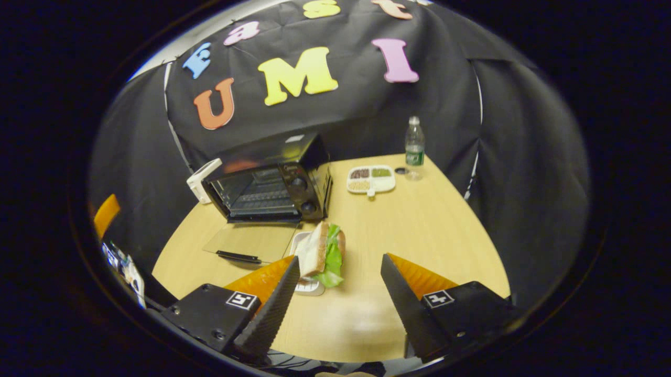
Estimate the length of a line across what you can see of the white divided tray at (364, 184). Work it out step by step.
True size: about 16.0 cm
Opposite edges: (346, 182), (395, 179)
Size in the image = sqrt((395 - 346)^2 + (182 - 179)^2) = 49 px
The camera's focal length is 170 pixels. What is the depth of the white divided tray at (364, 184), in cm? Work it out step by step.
Distance from the camera = focal length * true size / size in the image = 170 * 16.0 / 49 = 55.5 cm
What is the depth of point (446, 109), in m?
0.593
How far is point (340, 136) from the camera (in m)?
0.748
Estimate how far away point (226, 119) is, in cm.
70.3
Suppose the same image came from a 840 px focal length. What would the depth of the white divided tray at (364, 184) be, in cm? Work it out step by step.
Distance from the camera = focal length * true size / size in the image = 840 * 16.0 / 49 = 274.3 cm
